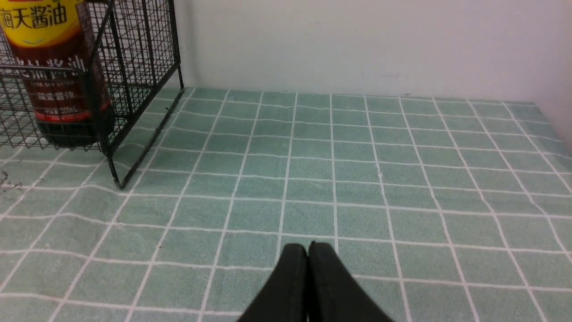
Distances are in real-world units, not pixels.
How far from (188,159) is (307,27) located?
23.3 cm

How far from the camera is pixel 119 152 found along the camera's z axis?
17.13 inches

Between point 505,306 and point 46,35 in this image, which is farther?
point 46,35

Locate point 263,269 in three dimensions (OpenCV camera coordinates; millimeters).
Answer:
(-23, 76, 306)

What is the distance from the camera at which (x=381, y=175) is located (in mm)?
411

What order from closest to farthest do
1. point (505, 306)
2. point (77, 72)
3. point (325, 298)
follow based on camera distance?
point (325, 298)
point (505, 306)
point (77, 72)

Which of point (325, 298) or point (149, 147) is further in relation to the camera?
point (149, 147)

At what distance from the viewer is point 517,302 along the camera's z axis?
0.29 metres

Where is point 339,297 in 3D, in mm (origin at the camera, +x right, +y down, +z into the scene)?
(9, 27, 84)

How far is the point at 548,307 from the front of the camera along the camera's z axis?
0.939 feet

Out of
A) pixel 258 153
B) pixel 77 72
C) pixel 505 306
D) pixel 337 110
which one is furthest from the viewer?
pixel 337 110

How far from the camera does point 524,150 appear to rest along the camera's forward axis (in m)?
0.45

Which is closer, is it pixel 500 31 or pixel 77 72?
pixel 77 72

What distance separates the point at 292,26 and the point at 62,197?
331 mm

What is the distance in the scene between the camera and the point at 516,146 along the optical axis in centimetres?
46.0

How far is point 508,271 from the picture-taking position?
1.023ft

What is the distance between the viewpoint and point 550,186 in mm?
402

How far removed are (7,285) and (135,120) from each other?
0.616ft

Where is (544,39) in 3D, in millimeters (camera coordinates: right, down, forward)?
(309, -160, 504)

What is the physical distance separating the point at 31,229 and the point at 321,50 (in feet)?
1.26

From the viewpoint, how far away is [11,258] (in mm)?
312

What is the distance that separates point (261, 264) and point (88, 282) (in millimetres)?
125

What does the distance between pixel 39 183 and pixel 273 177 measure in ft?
0.74
